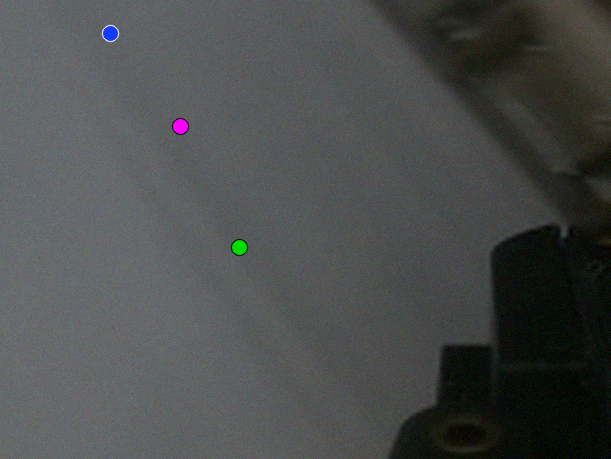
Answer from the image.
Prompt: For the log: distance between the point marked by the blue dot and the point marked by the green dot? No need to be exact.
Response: Roughly 6 centimetres.

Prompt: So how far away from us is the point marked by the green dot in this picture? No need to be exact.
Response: Roughly 18 centimetres.

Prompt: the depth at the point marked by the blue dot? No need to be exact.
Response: Roughly 21 centimetres.

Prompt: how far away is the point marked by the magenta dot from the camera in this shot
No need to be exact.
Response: Roughly 20 centimetres.

